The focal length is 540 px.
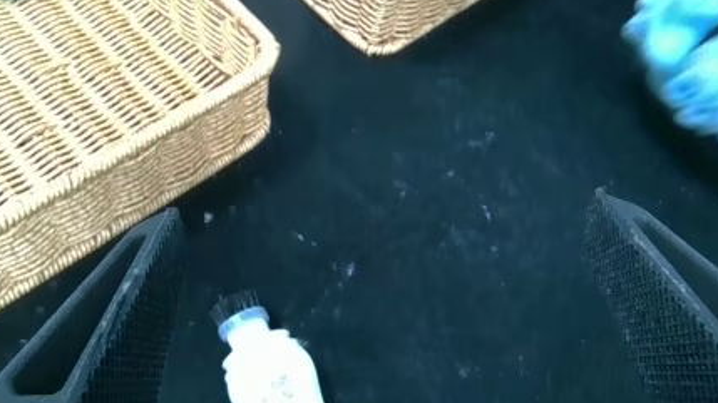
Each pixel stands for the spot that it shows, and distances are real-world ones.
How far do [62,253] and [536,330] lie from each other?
0.271 m

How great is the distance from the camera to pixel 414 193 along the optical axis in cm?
35.7

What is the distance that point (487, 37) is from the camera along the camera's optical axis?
1.471ft

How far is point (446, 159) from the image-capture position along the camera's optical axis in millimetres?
376

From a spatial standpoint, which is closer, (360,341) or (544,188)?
(360,341)

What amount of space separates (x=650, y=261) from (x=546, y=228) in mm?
274

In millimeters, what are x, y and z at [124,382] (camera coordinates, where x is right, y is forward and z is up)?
(-39, 86, -30)

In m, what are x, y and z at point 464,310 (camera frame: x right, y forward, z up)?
(0.062, 0.320, -0.065)

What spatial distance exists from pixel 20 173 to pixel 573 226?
34.6cm

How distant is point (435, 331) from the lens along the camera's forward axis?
310 mm

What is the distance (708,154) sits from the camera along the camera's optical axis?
425mm

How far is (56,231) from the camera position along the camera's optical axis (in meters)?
0.264

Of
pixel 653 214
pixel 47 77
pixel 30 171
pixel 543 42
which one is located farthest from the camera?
pixel 543 42

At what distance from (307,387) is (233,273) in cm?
8.6

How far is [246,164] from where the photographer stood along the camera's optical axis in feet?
1.131

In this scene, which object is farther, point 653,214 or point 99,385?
point 653,214

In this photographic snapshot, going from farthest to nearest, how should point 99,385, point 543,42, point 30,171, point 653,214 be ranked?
point 543,42 > point 653,214 > point 30,171 > point 99,385

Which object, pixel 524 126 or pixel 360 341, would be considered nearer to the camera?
pixel 360 341

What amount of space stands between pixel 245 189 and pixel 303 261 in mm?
60

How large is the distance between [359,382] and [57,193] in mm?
177

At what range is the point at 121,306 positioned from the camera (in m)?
0.088

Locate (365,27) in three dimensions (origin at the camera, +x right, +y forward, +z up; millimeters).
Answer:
(5, 401, 126)

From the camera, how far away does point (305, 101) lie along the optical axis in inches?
14.98
